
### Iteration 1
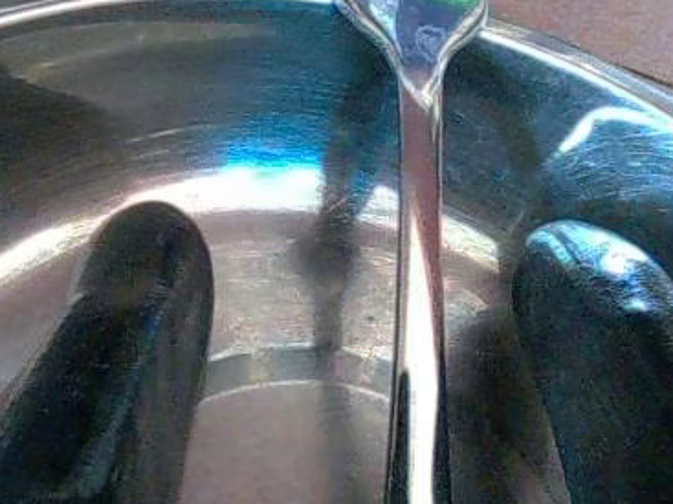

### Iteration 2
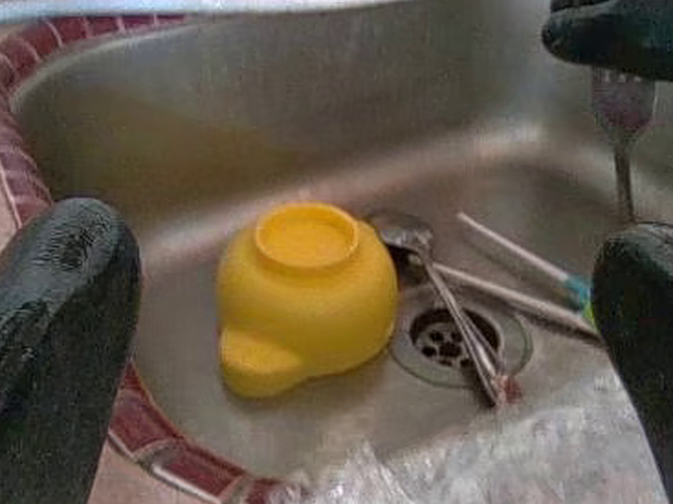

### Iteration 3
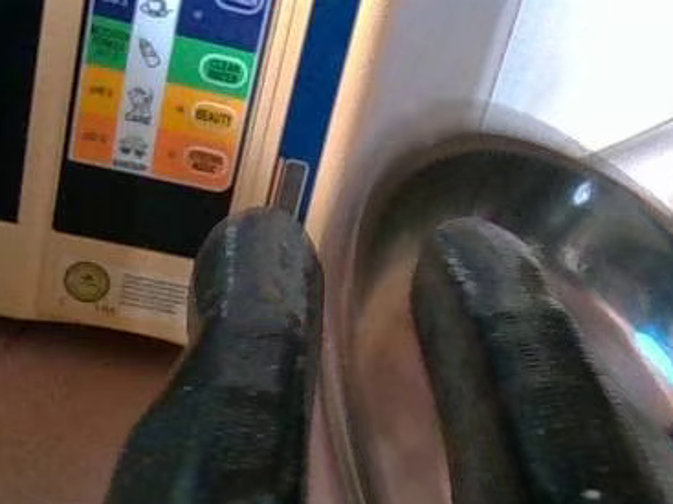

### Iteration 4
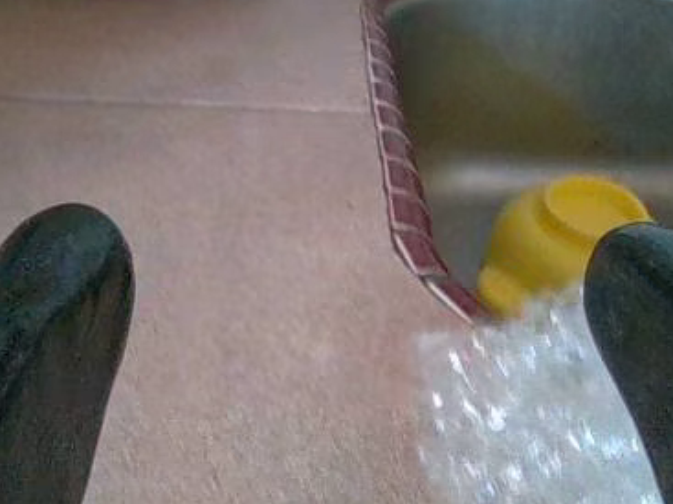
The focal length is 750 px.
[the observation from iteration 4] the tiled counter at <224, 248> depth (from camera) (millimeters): 221
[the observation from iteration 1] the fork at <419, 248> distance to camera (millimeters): 104
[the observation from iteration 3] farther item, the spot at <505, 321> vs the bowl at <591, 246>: bowl at <591, 246>
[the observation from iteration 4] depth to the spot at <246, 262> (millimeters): 216
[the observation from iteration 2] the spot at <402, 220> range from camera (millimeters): 494
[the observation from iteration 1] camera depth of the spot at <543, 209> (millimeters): 128
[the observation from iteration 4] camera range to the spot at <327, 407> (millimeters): 178
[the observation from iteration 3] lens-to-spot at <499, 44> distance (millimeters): 470
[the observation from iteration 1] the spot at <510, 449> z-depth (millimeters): 110
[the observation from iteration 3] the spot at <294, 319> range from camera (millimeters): 76
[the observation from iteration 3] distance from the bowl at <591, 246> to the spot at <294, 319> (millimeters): 180
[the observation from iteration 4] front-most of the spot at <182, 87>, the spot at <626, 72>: spot at <182, 87>
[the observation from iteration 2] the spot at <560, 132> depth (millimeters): 543
